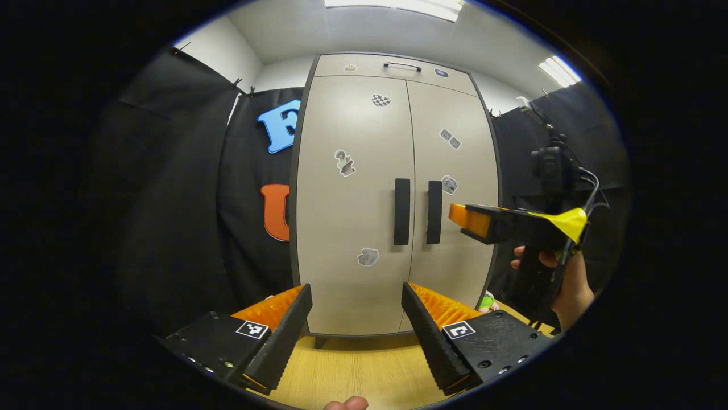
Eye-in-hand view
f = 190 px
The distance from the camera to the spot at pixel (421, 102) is 37.1 cm.
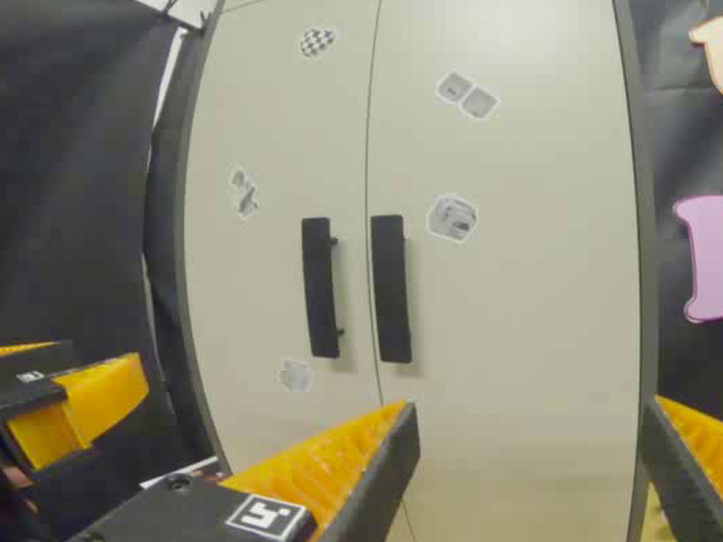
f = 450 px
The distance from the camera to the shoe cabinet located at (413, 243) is 37.5 cm.
